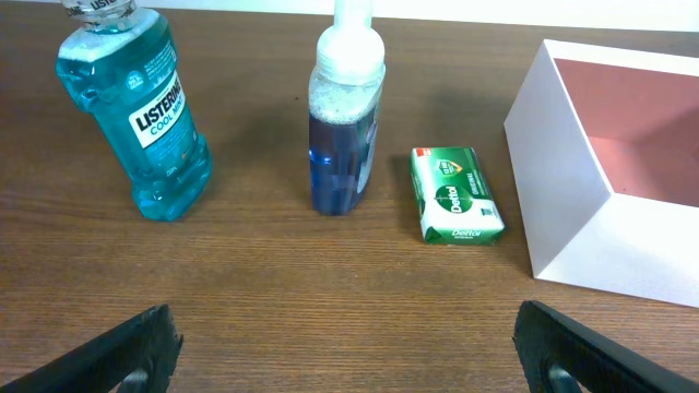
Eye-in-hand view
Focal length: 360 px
In the plane perpendicular to the gripper's axis, the tool must move to align with the teal mouthwash bottle at x=117, y=55 by 123 millimetres left and 58 millimetres up.
In the photo, the green pack is found to the right of the gripper.
